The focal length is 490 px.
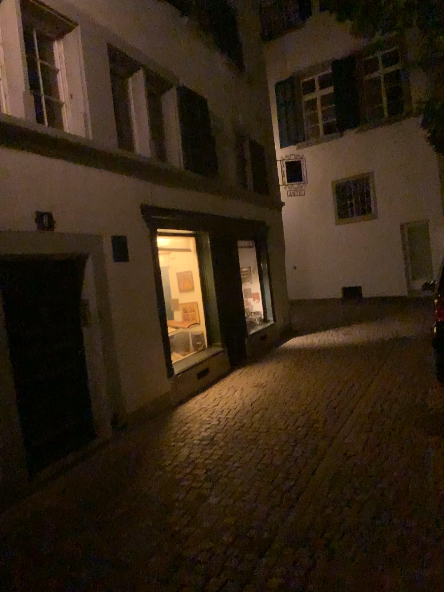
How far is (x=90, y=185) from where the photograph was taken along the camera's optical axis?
4.90 m

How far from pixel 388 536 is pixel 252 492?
1.06 metres

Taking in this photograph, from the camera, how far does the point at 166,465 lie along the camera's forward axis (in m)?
4.18

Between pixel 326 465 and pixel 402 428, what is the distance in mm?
994

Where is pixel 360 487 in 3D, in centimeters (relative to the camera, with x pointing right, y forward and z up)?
(98, 344, -139)

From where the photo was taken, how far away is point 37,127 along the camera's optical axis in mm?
4250

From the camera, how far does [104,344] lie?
4.99 m

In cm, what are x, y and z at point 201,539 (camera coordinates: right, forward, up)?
(-12, 301, -153)

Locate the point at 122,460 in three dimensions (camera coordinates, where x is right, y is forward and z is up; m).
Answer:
(-0.87, 4.36, -1.51)

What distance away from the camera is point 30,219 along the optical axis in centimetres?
412

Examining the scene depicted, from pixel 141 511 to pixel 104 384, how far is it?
1.79 metres

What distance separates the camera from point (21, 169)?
13.3 feet

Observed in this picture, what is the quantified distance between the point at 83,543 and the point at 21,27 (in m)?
4.26

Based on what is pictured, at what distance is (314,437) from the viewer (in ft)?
14.8

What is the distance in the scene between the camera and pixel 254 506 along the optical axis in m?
3.36

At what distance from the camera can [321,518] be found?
3.11 m
